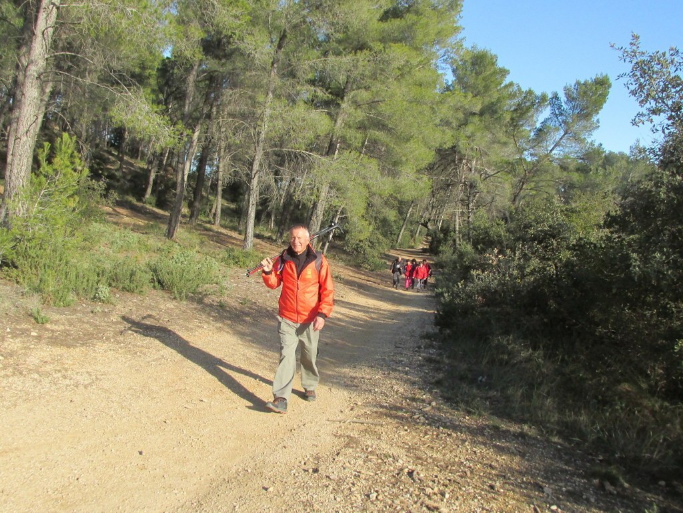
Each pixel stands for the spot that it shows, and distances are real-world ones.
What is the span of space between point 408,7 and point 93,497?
20.5m

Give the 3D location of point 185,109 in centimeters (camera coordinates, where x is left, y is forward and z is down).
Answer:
(553, 1786, -521)

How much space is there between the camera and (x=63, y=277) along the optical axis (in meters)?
6.98

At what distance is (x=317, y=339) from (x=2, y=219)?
17.7 ft

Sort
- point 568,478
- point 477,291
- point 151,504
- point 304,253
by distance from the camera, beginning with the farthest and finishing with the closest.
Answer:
point 477,291, point 304,253, point 568,478, point 151,504

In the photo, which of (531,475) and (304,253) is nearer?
(531,475)

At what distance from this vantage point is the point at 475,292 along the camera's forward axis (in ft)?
28.7

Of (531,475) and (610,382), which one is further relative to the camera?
(610,382)

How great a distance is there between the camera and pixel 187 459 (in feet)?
12.2

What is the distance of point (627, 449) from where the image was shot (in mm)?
4422

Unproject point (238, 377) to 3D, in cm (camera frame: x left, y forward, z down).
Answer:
(118, 578, 138)

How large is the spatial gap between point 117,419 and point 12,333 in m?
2.18

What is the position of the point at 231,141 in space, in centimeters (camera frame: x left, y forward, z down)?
(348, 1603, -364)

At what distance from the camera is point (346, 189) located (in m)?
16.8

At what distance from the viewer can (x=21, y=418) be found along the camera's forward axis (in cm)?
394

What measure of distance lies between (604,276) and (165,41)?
26.3 feet

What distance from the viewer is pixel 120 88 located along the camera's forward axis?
930cm

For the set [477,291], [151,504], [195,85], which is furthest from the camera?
[195,85]

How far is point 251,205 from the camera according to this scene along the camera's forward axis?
1728cm

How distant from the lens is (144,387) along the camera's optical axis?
498cm

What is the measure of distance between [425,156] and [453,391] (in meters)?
15.1

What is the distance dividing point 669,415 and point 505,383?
171 centimetres

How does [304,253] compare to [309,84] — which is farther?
[309,84]
